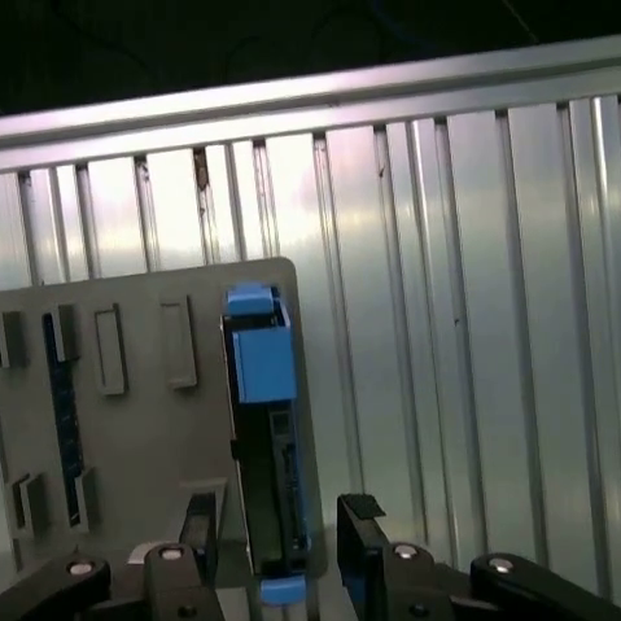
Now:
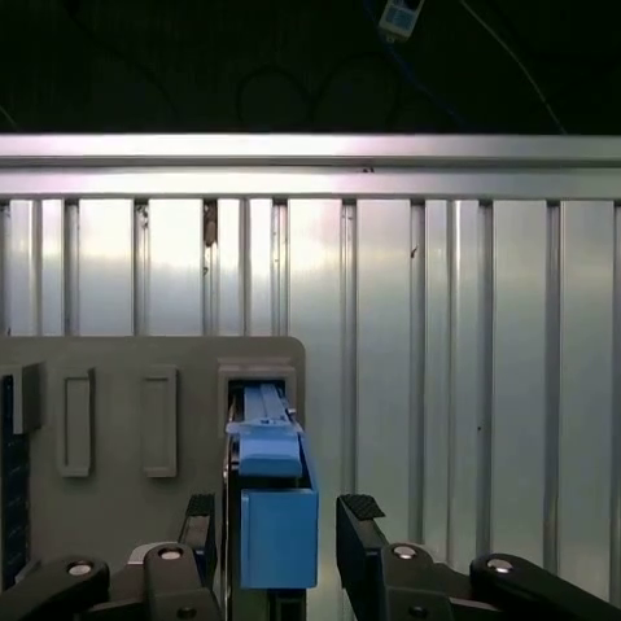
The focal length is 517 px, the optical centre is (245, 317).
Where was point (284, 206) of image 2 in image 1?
[263, 146]
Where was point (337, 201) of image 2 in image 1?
[309, 135]
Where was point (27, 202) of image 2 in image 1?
[44, 171]
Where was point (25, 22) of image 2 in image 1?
[14, 25]
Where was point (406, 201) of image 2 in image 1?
[369, 128]
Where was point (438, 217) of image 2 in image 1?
[399, 138]
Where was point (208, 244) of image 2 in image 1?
[201, 187]
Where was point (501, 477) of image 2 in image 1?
[480, 360]
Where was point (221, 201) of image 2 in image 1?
[208, 148]
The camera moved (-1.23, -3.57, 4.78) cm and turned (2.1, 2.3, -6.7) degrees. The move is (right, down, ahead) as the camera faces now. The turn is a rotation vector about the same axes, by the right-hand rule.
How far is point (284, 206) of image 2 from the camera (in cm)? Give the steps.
In image 1: (263, 146)
Lens distortion: small
Corrected for the turn = (263, 146) rotated by (-2.1, -2.3, 6.7) degrees = (261, 169)
Parallax in y = 169 − 206 = -37 px
Pixels from centre = 169 − 317 = -148 px
Depth = (focal length × move down − pixels from centre × move ahead) / parallax = (517 × (-3.57) − (-148) × 4.78) / (-37) = (-1845.69 − (-707.44)) / (-37) = -1138.25 / (-37) = 30.8 cm
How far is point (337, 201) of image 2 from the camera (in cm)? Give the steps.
In image 1: (309, 135)
Lens distortion: small
Corrected for the turn = (309, 135) rotated by (-2.1, -2.3, 6.7) degrees = (307, 164)
Parallax in y = 164 − 201 = -37 px
Pixels from centre = 164 − 317 = -153 px
Depth = (focal length × move down − pixels from centre × move ahead) / parallax = (517 × (-3.57) − (-153) × 4.78) / (-37) = (-1845.69 − (-731.34)) / (-37) = -1114.35 / (-37) = 30.1 cm
